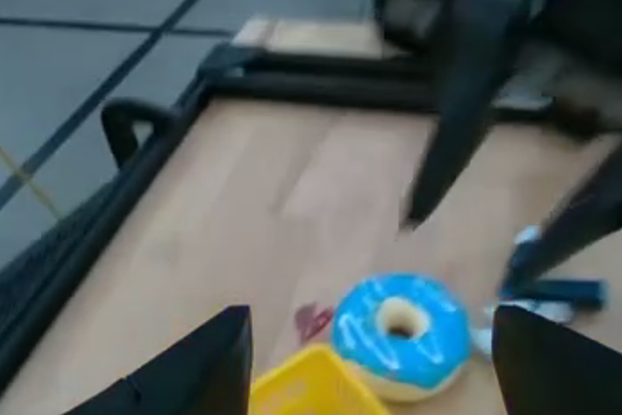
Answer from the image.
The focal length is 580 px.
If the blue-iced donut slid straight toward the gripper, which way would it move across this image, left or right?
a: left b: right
a

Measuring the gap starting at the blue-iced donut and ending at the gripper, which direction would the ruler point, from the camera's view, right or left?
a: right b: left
b

